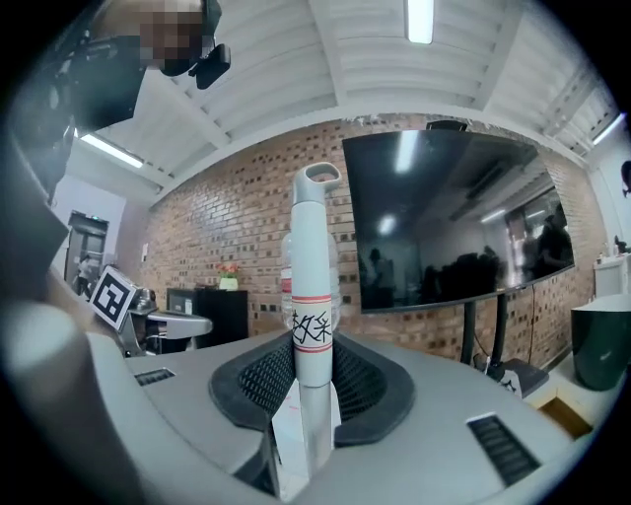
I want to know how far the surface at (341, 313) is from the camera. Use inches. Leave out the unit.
32.7
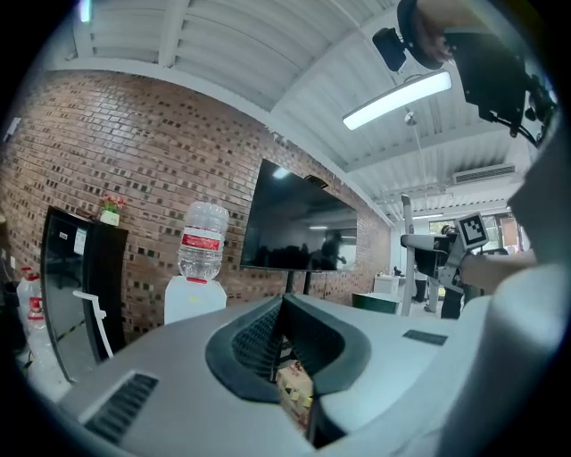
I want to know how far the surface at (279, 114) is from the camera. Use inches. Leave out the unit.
63.7
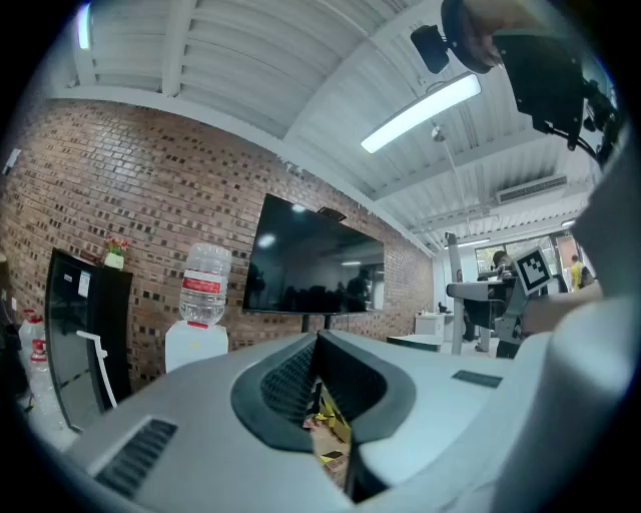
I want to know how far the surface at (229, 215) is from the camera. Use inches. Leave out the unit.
43.2
